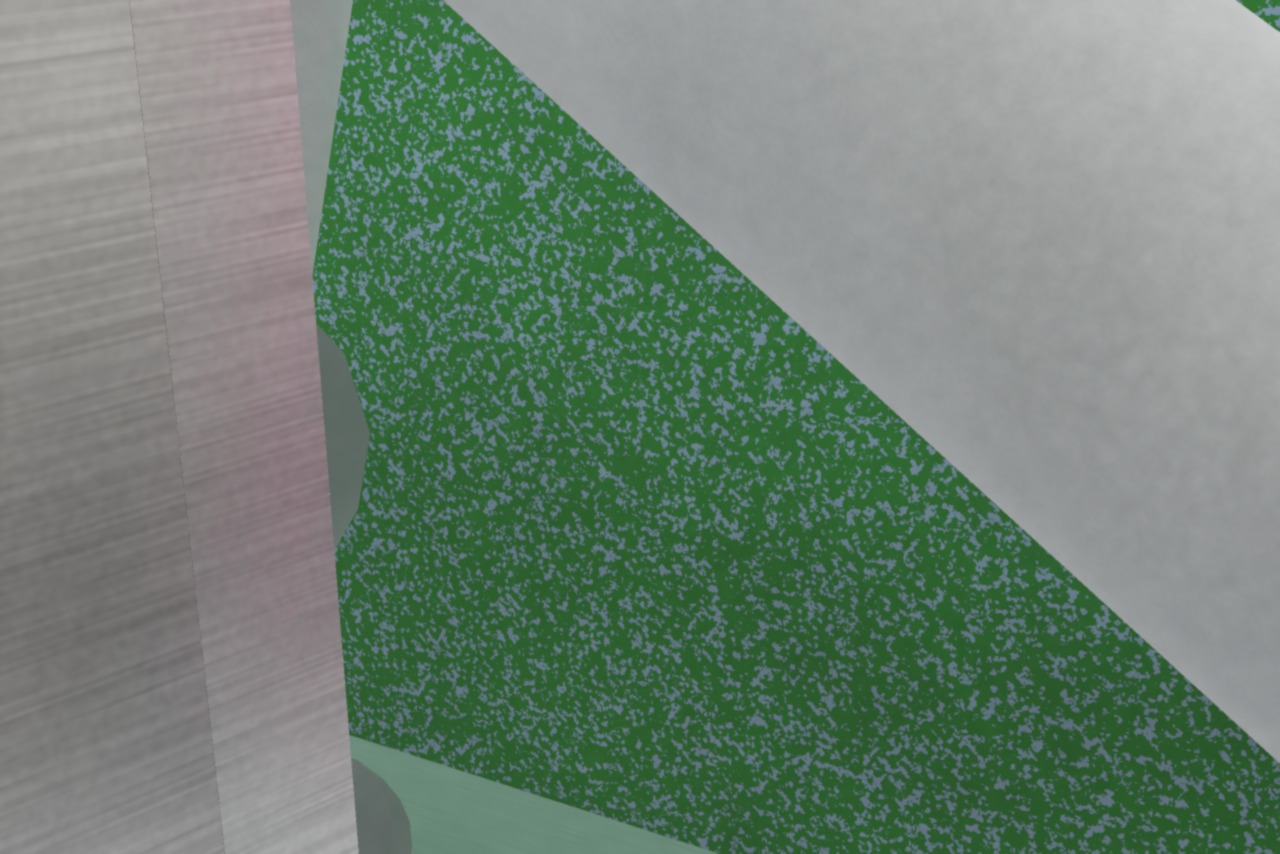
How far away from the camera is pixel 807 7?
208 millimetres

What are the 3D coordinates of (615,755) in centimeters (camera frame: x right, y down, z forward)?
(-0.9, 11.9, 65.7)

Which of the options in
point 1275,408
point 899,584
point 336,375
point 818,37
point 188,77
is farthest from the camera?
point 899,584

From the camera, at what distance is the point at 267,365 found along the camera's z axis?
5.24 inches

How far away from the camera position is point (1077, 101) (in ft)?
0.643

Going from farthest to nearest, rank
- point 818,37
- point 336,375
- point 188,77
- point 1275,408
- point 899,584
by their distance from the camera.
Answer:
point 899,584 → point 336,375 → point 818,37 → point 1275,408 → point 188,77

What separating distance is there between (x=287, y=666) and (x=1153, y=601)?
10.2 centimetres

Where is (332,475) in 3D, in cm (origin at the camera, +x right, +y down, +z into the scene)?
(-6.2, 1.0, 36.7)

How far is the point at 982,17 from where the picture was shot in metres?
0.201

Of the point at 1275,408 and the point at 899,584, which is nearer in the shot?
the point at 1275,408

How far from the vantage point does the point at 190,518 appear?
0.132m

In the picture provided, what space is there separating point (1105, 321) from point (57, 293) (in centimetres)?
11.9

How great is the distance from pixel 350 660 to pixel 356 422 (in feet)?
1.118

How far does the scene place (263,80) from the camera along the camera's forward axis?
127mm

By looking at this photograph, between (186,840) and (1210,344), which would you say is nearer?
(186,840)

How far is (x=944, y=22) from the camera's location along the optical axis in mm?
202

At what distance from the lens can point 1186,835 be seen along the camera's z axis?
21.63 inches

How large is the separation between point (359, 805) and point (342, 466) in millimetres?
79

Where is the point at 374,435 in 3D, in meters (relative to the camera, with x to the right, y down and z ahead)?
(-0.098, 0.003, 0.667)

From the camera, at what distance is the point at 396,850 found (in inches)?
15.16

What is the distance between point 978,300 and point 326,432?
0.647 feet

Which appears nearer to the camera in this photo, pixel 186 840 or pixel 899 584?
pixel 186 840

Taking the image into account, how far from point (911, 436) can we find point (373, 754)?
0.619 ft
